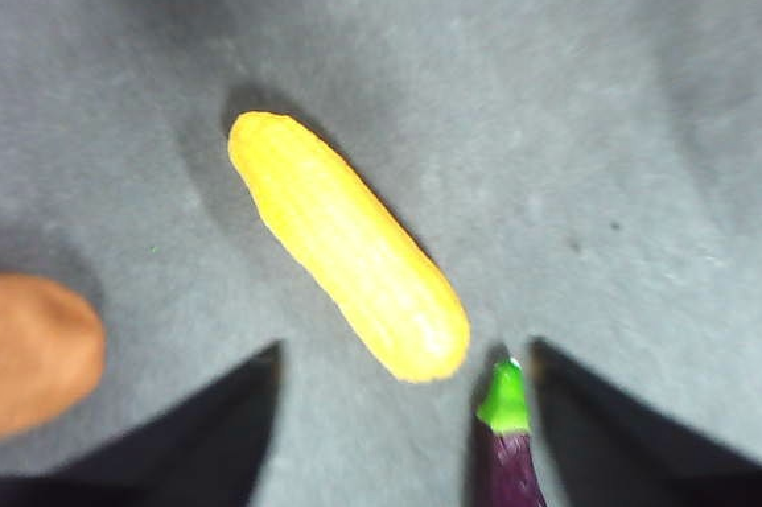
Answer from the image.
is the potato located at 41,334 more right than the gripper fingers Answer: no
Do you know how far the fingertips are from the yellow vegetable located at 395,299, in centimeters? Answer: 10.6 cm
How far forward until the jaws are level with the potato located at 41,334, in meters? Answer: 0.063 m
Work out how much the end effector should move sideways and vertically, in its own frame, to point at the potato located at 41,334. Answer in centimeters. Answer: left 12.3 cm; down 3.0 cm
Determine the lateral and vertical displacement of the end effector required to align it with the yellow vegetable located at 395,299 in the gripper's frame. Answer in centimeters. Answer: left 0.5 cm; down 3.5 cm
